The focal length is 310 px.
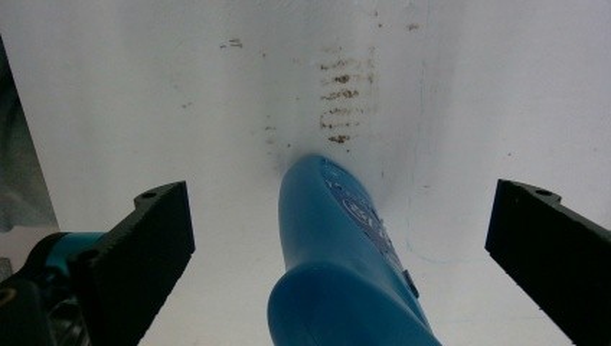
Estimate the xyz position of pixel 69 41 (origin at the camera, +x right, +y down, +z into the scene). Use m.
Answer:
(-0.166, -0.093, 0.219)

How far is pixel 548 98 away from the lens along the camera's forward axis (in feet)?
0.79

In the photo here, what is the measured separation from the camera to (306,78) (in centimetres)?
23.2

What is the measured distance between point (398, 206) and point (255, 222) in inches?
4.84

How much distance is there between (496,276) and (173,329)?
0.32 metres

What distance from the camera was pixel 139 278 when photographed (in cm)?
7.2

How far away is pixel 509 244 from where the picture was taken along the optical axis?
0.297 feet

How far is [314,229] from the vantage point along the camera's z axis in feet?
0.45

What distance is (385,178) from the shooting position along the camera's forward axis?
0.26 metres

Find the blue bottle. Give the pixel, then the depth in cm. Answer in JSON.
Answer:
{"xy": [339, 281], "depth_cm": 11.0}

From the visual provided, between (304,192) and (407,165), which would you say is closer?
(304,192)

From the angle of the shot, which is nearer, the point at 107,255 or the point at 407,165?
the point at 107,255

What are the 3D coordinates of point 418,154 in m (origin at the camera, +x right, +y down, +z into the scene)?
(0.092, -0.014, 0.254)

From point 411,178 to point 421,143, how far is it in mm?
30

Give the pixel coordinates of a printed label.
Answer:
(368, 216)

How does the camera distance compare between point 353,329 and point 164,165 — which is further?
point 164,165

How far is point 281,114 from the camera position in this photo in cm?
24.0

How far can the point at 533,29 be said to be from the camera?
0.23m

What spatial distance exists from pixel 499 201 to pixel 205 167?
0.691ft
